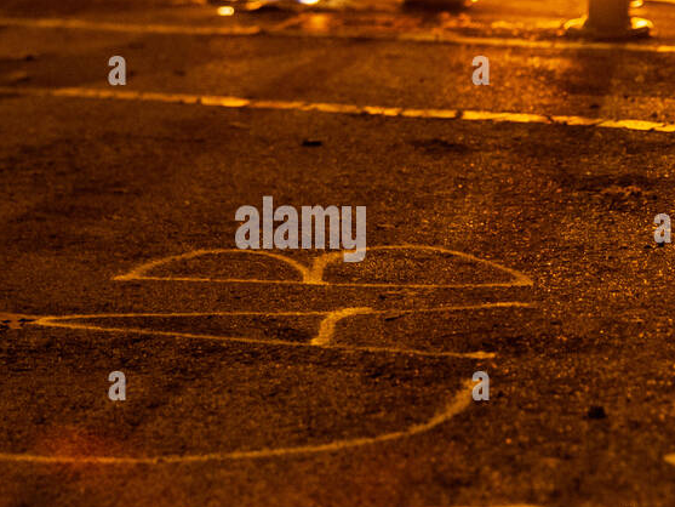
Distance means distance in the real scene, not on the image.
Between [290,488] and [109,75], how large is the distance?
5385mm

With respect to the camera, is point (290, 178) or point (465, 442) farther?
point (290, 178)

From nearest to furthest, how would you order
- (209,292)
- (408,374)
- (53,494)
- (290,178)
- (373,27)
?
(53,494) → (408,374) → (209,292) → (290,178) → (373,27)

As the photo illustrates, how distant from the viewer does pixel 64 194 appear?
249 inches

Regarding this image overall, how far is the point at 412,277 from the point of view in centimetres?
515

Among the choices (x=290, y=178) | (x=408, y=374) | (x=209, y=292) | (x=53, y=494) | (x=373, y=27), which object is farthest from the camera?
(x=373, y=27)

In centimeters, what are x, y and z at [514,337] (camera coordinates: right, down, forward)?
(46, 22, 450)

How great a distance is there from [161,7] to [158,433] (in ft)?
24.7

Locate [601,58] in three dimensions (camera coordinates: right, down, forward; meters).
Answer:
(1.30, -0.96, 8.53)

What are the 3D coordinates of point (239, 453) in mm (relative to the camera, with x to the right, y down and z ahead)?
(-215, 437, 3762)

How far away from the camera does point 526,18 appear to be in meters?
9.94

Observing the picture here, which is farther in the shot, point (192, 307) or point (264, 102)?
point (264, 102)

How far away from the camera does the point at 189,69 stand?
28.7 ft

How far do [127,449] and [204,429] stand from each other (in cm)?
19

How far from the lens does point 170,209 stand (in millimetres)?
6051

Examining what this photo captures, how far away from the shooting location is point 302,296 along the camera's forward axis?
4.99 metres

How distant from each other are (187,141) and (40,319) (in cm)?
235

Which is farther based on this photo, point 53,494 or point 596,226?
point 596,226

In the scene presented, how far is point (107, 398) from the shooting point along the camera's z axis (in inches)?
165

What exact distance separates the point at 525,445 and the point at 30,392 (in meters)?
1.29

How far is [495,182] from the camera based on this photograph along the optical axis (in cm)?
625

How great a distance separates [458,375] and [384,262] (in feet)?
3.76

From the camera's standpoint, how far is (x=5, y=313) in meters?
4.92
